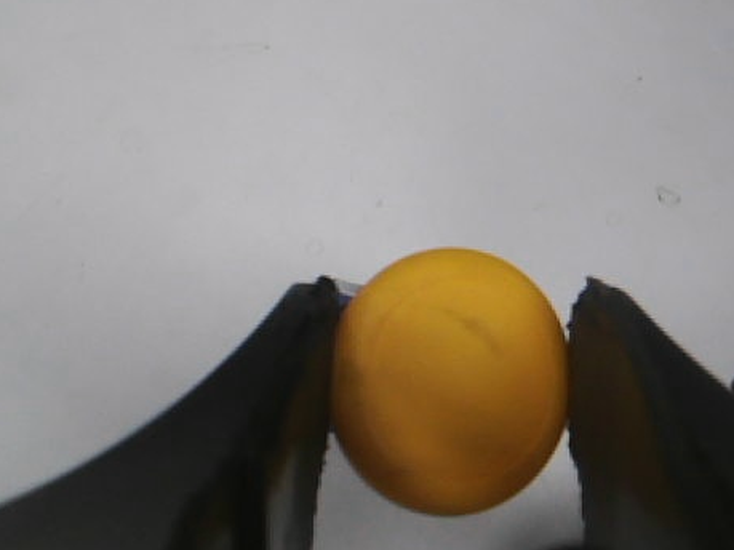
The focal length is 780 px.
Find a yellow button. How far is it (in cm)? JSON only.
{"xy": [450, 346], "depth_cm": 11.6}
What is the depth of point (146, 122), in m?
0.25
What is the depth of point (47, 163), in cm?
24.3
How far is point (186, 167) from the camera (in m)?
0.25
